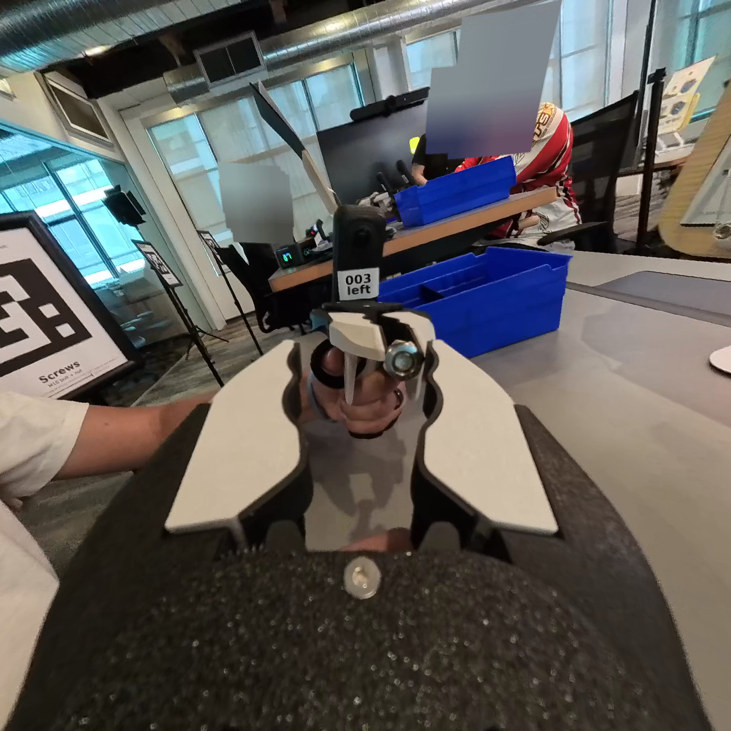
The scene depth at the white disc at [722, 359] is 0.3 m.
Of the spot at [157, 384] and the bolt at [401, 359], the camera is closer to the bolt at [401, 359].
The camera is separated from the spot at [128, 159] by 3.7 m.
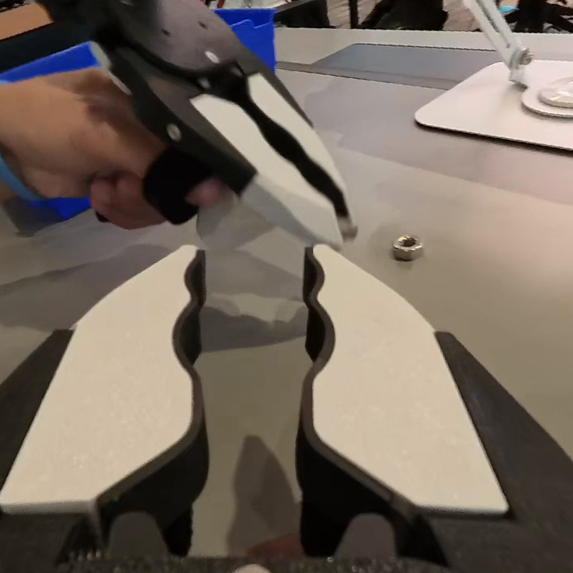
The scene depth at the nut at [407, 247] is 0.3 m.
Of the spot at [227, 242] and the spot at [316, 26], the camera is closer to the spot at [227, 242].
